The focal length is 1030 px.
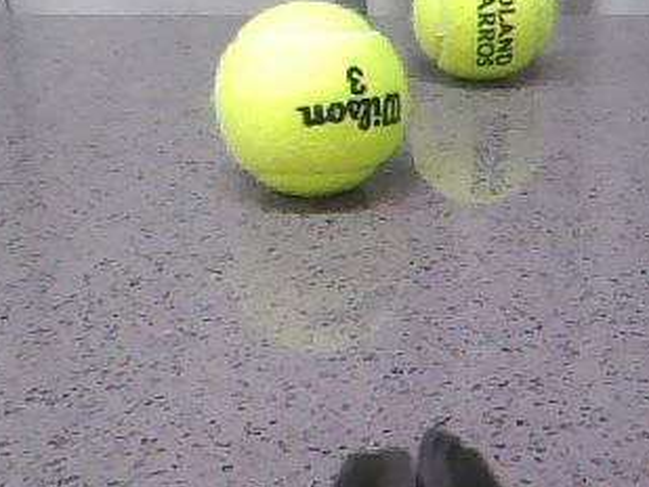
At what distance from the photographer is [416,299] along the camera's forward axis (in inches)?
12.19

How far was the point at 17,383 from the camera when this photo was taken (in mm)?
279

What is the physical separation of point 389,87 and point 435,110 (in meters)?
0.120

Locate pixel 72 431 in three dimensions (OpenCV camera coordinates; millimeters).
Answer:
(-61, 46, 258)

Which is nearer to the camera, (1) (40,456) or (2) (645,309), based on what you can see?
(1) (40,456)

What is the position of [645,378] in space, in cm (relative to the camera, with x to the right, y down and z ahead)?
(8.4, 3.5, 26.3)

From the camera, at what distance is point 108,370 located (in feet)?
0.926

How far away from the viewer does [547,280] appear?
0.317 metres

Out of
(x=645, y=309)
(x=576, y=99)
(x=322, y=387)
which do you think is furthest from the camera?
(x=576, y=99)

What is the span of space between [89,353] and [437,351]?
9.6 cm

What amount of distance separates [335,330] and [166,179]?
136 mm

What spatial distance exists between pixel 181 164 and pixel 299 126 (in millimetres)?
87

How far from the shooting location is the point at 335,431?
25.1 cm

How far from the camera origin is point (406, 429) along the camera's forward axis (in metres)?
0.250

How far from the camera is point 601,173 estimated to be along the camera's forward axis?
396mm

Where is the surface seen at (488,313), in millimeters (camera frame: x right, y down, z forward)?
(48, 21, 300)

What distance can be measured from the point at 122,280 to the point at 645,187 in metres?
0.194

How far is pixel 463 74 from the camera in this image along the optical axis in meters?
0.499

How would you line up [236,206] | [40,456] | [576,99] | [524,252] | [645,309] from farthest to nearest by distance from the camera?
[576,99], [236,206], [524,252], [645,309], [40,456]

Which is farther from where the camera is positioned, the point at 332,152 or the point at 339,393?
the point at 332,152

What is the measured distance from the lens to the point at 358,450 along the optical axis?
243 mm

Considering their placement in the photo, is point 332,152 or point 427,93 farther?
point 427,93

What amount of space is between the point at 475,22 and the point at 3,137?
0.214 meters
